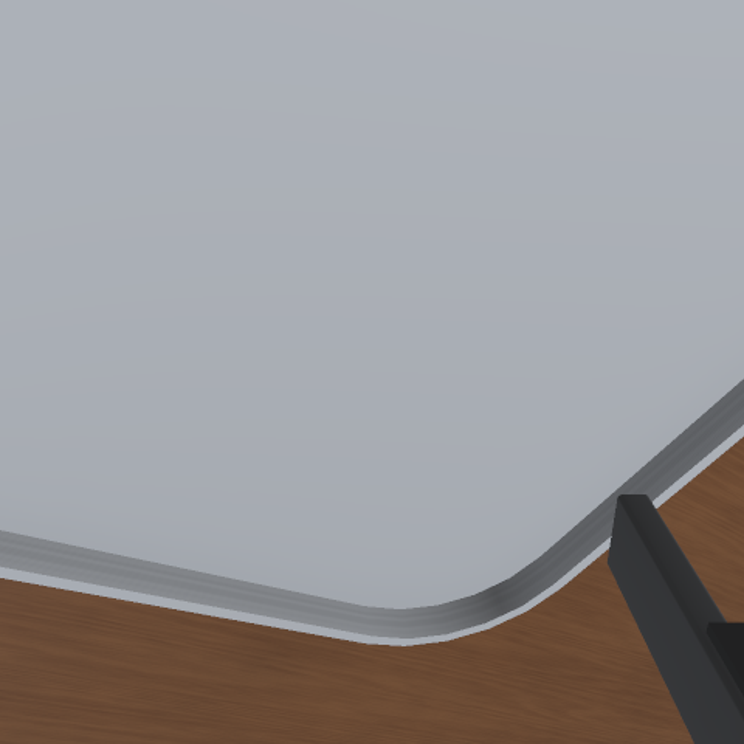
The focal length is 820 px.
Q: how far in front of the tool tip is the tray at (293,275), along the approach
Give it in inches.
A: 2.4in
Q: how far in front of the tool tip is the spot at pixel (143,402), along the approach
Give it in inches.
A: 2.5in
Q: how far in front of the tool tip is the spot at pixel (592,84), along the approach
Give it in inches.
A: 2.4in
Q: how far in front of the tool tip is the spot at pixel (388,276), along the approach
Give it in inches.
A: 2.6in
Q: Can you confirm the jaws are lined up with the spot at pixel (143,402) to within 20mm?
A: No
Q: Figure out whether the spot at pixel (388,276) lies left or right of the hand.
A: Right
